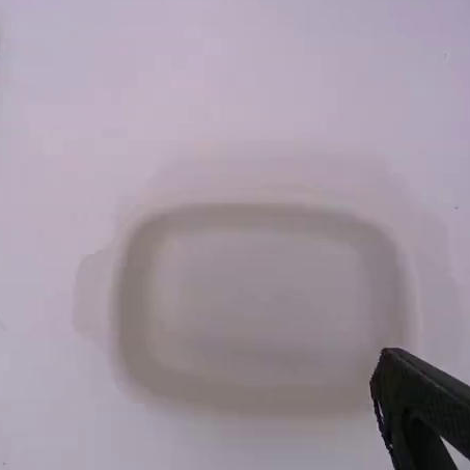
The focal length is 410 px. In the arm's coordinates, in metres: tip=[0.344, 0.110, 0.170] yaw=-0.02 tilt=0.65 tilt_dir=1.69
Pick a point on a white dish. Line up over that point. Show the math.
White dish: pixel (260, 304)
Spot straight below the gripper: (212, 325)
Offset right in the image ≈ 0.035 m
Offset up in the image ≈ 0.015 m
Image right, in the arm's axes = (cos(yaw), sin(yaw)) = (cos(-0.02), sin(-0.02)) = (1.000, -0.020)
Image up, in the arm's axes = (-sin(yaw), cos(yaw)) = (0.020, 1.000)
Move = offset right * image right + offset up * image up = 0.035 * (1.000, -0.020) + 0.015 * (0.020, 1.000) = (0.035, 0.014) m
Goal = tip + move = (0.344, 0.110) + (0.035, 0.014) = (0.379, 0.124) m
Length of the move = sqrt(0.035^2 + 0.014^2) = 0.038 m
Lined up already (within 0.02 m)? 0.038 >= 0.02, so no
